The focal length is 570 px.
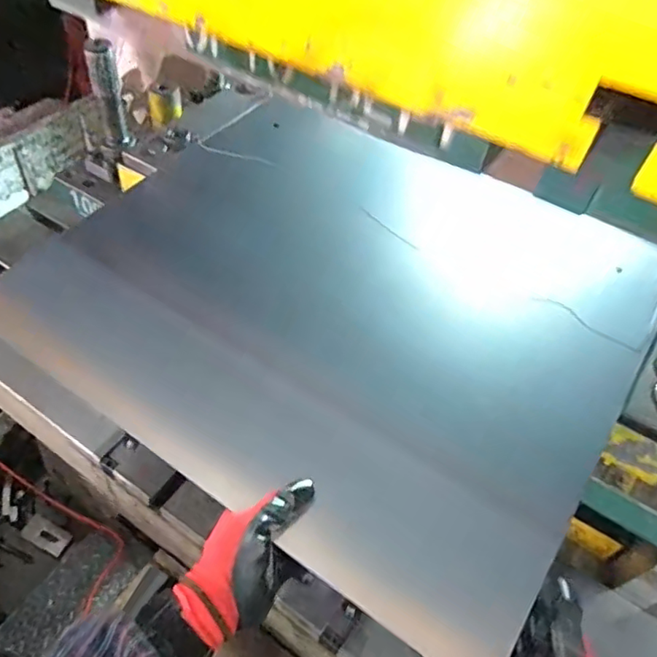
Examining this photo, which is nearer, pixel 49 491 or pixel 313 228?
pixel 313 228

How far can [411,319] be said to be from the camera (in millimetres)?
1009

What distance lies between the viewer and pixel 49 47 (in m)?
1.389

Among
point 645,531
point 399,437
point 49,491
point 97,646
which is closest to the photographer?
point 97,646

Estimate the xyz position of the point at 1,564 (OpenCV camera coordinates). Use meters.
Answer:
(-0.984, 0.713, 1.580)

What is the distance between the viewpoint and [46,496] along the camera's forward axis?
1.665 metres

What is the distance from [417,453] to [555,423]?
229 mm

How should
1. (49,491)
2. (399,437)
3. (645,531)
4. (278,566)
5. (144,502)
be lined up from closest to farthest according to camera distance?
1. (278,566)
2. (645,531)
3. (144,502)
4. (399,437)
5. (49,491)

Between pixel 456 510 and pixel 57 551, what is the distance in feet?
4.195

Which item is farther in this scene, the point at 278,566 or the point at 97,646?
the point at 278,566

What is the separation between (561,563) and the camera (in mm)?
787

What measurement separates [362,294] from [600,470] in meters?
0.491

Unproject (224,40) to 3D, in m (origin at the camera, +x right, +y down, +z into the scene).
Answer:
(-0.075, -0.201, 0.407)

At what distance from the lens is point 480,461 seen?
3.075 feet

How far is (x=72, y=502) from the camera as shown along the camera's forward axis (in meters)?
1.661

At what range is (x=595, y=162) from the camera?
1.070 feet

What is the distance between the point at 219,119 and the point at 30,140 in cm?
56.4

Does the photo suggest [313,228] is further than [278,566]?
Yes

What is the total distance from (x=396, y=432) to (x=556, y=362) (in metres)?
0.287

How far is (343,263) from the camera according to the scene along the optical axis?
3.257 feet

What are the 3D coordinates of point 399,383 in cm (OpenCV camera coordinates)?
(12.1, 9.9, 102.2)

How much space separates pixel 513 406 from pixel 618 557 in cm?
26.7

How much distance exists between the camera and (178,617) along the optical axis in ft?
1.293
